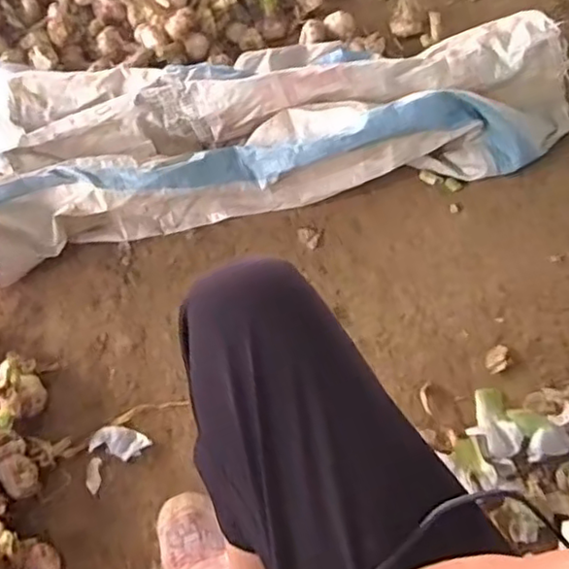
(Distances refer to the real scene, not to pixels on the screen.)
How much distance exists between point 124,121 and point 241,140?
19.2 cm

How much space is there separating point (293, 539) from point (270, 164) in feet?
2.03

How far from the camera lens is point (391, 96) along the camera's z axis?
1010 mm

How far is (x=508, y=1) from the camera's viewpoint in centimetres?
131.4

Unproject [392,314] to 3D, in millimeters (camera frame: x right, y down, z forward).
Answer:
(151, 40, 902)

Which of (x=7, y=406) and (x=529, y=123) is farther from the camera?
(x=529, y=123)

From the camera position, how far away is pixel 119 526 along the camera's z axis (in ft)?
2.48

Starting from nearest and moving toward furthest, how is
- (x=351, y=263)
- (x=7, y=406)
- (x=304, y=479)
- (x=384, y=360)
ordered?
1. (x=304, y=479)
2. (x=7, y=406)
3. (x=384, y=360)
4. (x=351, y=263)

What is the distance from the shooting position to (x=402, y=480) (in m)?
0.44

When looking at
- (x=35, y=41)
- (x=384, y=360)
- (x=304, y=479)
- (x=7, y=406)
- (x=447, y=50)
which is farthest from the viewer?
(x=35, y=41)

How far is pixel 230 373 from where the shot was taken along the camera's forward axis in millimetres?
451

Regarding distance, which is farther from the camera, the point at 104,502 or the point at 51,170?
the point at 51,170

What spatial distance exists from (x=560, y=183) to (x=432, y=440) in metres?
0.48

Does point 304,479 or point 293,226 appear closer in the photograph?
point 304,479

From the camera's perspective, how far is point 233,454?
46.2cm

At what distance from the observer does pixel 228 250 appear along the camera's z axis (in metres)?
0.98

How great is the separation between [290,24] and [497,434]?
0.89m

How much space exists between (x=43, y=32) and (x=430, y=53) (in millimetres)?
728

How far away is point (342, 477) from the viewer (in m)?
0.43

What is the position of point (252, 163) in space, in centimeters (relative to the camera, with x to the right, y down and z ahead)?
(-4.8, -18.2, 94.9)

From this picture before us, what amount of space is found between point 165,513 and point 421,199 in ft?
1.94

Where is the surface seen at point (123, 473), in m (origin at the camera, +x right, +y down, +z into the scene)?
(-0.197, 0.230, 0.787)

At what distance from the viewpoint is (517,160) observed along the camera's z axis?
39.39 inches
